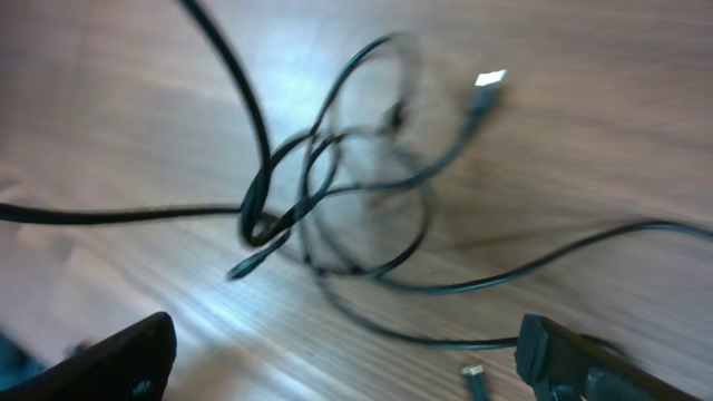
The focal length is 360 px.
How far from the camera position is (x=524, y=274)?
28.0 cm

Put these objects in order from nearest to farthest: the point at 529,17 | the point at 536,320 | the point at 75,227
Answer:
the point at 536,320
the point at 529,17
the point at 75,227

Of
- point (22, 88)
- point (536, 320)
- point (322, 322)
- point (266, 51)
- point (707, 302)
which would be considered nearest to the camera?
point (536, 320)

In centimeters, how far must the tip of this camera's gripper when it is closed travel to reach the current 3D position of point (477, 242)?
22.4

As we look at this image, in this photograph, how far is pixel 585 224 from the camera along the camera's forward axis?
0.266m

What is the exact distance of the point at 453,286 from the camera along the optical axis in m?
0.300

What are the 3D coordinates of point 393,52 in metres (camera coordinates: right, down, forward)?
(0.037, -0.134, 0.327)

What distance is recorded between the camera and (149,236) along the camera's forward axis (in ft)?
1.420

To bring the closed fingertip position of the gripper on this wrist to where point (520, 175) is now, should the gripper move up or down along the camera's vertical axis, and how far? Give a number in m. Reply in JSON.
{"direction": "up", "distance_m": 0.054}

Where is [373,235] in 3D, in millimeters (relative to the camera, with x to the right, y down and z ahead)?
(19, 32, 328)

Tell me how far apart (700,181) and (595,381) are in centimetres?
26.1

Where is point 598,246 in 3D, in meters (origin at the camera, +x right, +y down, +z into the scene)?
(0.180, 0.034, 0.263)

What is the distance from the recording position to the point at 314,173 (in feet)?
1.157

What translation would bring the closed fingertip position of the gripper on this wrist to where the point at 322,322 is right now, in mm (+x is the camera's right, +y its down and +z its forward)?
(-29, 82, 249)

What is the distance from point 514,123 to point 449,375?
0.213 m

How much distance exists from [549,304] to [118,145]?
511 millimetres

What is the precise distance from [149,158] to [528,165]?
1.365ft

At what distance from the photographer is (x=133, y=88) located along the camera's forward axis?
17.89 inches

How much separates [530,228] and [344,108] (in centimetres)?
19.3

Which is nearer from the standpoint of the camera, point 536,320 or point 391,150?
point 536,320

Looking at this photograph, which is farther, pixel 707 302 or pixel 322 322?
pixel 322 322

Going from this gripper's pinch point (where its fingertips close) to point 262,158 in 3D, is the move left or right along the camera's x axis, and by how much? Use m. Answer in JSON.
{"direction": "left", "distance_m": 0.092}

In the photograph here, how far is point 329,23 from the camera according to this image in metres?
0.353

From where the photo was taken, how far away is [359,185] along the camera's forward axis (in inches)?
13.17

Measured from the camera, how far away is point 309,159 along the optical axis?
355mm

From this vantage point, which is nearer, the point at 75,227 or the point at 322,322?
the point at 322,322

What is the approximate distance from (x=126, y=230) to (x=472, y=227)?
41.2cm
